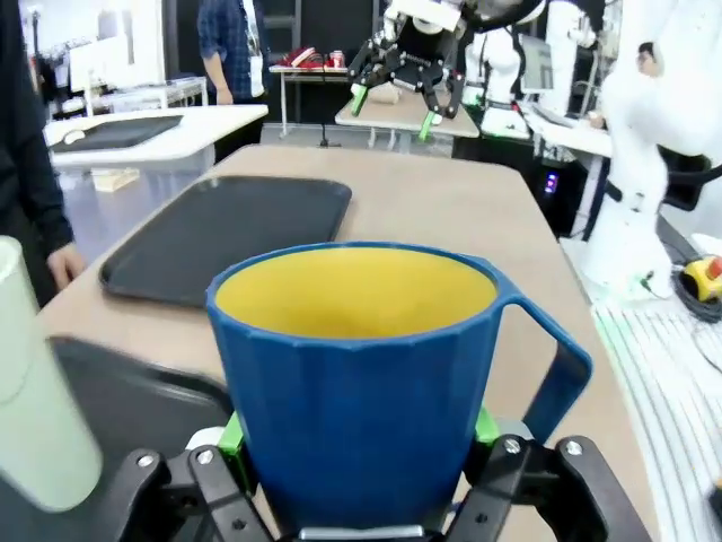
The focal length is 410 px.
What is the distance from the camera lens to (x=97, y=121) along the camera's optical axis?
4.097 feet

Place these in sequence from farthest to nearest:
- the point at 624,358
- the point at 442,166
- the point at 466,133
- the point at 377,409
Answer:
the point at 466,133
the point at 442,166
the point at 624,358
the point at 377,409

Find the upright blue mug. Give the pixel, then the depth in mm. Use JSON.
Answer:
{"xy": [361, 383], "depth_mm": 74}

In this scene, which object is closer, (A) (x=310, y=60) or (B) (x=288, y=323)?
(B) (x=288, y=323)

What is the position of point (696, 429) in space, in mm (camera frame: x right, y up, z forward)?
(468, -209, 400)

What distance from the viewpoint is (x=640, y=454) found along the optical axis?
0.798 feet

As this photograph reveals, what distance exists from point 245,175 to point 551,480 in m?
0.703

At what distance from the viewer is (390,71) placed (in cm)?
48.7

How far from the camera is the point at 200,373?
294mm

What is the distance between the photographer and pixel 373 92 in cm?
200.5

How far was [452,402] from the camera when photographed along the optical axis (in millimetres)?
83

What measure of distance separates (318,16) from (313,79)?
2.622 feet

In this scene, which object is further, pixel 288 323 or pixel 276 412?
pixel 288 323

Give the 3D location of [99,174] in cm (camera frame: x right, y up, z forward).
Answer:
(-233.0, 93.4, 306.2)

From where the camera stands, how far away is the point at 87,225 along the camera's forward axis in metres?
2.503

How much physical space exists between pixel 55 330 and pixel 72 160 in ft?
2.728

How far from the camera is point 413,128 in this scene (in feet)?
5.348

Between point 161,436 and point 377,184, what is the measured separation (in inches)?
20.93
